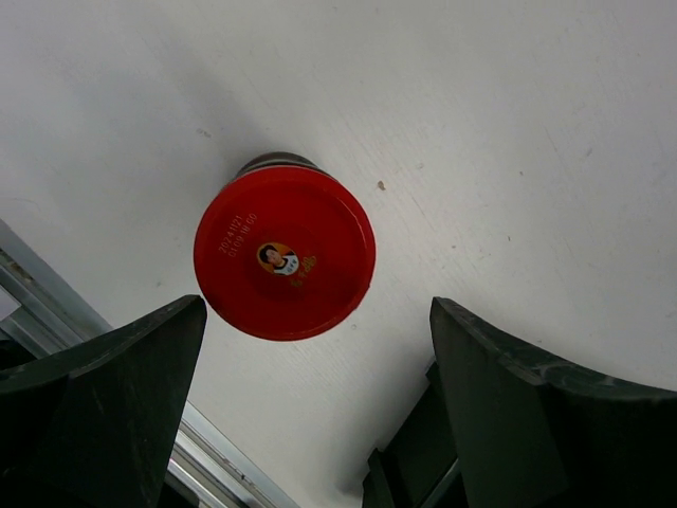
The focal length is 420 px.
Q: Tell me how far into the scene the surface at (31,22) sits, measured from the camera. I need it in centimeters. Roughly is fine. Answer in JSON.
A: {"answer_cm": 23}
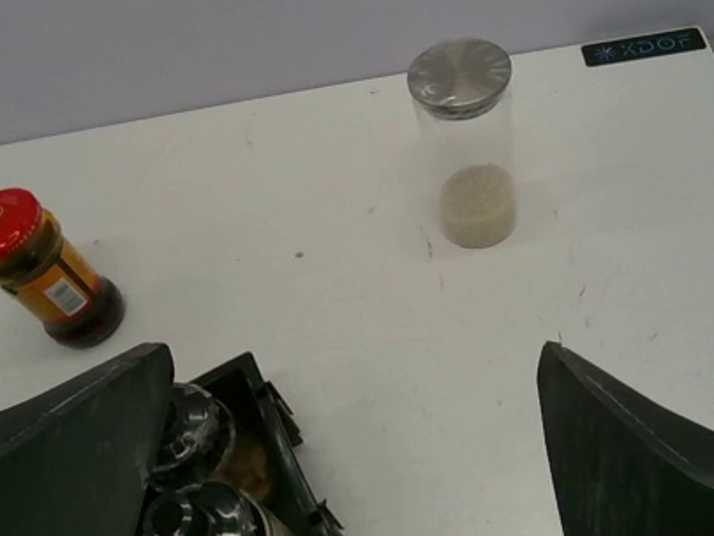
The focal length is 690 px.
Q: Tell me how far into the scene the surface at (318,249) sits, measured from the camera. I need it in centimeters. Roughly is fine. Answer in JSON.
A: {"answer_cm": 59}
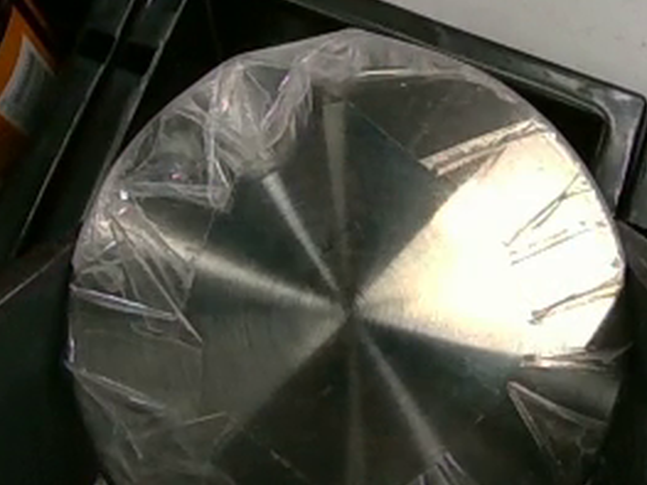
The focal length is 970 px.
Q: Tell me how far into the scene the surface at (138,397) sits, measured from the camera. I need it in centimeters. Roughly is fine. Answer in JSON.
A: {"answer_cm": 11}
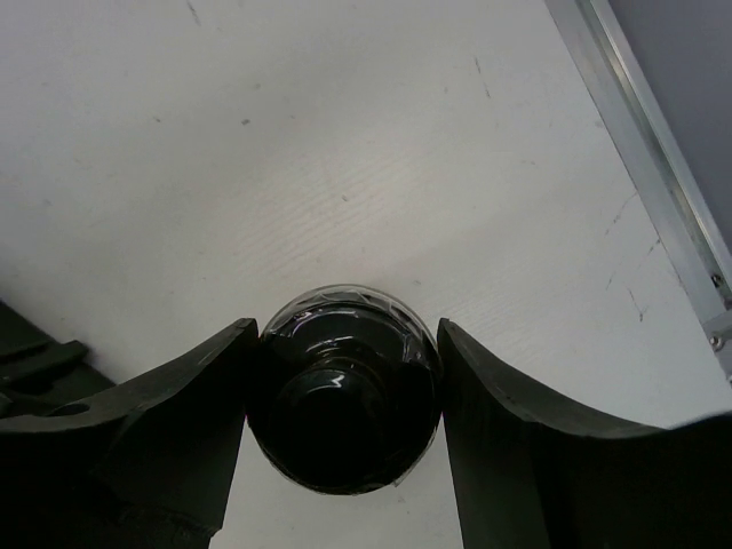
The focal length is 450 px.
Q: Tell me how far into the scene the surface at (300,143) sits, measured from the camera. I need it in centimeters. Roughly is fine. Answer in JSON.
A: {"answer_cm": 27}
